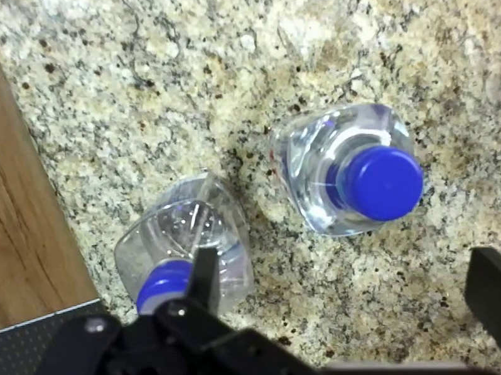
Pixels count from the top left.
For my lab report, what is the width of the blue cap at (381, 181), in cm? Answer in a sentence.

The estimated width of the blue cap at (381, 181) is 3.2 centimeters.

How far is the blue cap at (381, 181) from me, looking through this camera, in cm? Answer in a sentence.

In camera coordinates, the blue cap at (381, 181) has a depth of 18.6 centimeters.

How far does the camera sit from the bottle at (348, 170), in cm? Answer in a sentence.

In camera coordinates, the bottle at (348, 170) has a depth of 19.4 centimeters.

